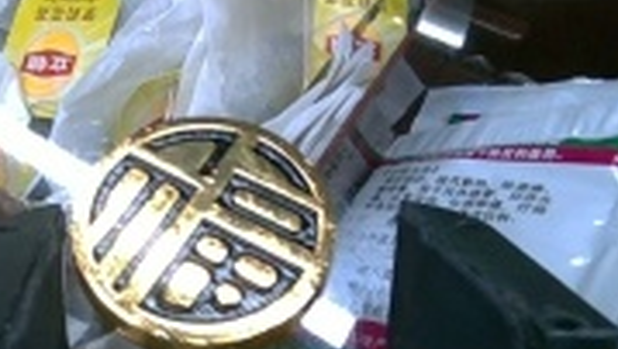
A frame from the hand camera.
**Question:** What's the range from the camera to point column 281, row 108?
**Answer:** Roughly 0.157 m.

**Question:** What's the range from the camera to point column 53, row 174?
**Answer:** Roughly 0.137 m.

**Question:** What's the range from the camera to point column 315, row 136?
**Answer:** Roughly 0.143 m.

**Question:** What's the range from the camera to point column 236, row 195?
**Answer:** Roughly 0.091 m.

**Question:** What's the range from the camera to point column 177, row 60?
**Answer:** Roughly 0.149 m.

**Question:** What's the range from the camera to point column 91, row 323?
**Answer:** Roughly 0.115 m.

